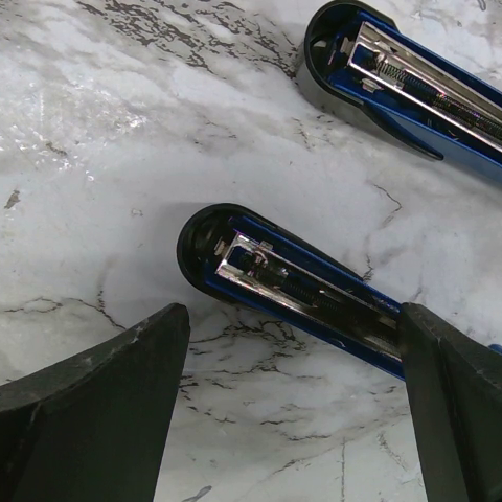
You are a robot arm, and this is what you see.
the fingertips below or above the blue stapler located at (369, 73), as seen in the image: below
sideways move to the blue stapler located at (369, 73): 23 mm to the right
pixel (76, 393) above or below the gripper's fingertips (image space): below
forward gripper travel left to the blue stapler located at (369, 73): 41 mm
